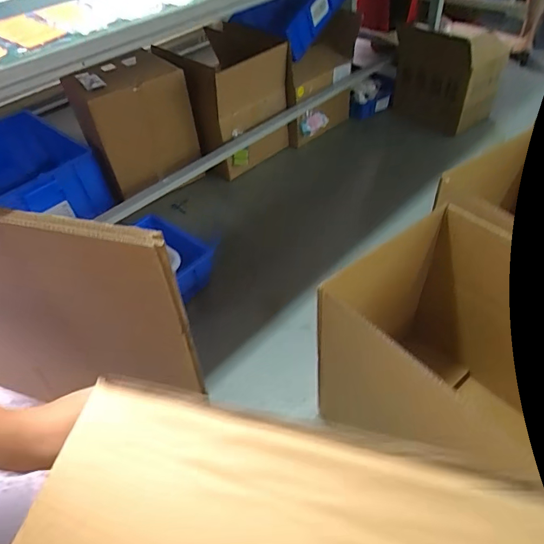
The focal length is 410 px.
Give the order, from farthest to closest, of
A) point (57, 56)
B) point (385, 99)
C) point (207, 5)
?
1. point (385, 99)
2. point (207, 5)
3. point (57, 56)

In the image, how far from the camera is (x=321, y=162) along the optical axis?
1.764m

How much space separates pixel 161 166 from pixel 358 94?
0.893 meters

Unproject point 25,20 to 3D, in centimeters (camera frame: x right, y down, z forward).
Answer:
(-38.2, -38.9, 63.7)

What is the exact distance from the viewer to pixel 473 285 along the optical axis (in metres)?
0.814

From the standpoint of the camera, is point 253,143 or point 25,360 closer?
point 25,360

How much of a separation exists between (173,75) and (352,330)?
3.738 ft

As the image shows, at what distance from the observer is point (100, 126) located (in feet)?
4.567

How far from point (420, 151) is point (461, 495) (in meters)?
1.688

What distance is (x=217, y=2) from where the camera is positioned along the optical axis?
2.214 feet

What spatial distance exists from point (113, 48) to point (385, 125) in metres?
1.379

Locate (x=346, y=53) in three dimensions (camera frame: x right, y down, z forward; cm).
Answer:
(29.2, -85.5, 160.9)

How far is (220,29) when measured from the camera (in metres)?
1.588

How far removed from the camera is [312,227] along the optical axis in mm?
1756

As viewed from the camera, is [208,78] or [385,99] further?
[385,99]

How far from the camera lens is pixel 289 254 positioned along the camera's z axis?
172.9 centimetres

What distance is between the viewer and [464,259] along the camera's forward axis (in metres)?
0.798

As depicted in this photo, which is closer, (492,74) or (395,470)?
(395,470)

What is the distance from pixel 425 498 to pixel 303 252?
5.115ft

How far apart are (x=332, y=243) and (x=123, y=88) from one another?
96.5 cm

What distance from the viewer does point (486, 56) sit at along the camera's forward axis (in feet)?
4.757

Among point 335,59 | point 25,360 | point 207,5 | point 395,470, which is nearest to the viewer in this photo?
point 395,470

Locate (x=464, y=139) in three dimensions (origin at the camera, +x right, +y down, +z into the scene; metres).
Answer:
(0.759, -0.520, 1.622)
